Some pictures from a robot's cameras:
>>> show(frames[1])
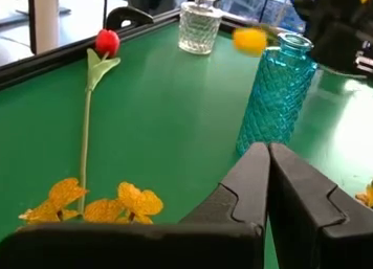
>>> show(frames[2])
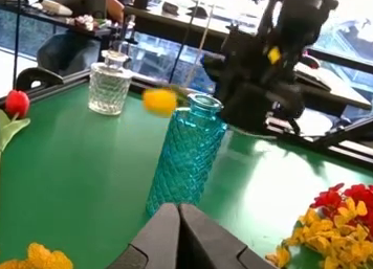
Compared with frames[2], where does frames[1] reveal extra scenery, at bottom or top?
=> bottom
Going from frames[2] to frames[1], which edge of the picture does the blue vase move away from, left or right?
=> left
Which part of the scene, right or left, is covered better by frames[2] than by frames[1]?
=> right
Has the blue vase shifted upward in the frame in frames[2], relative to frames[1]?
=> no
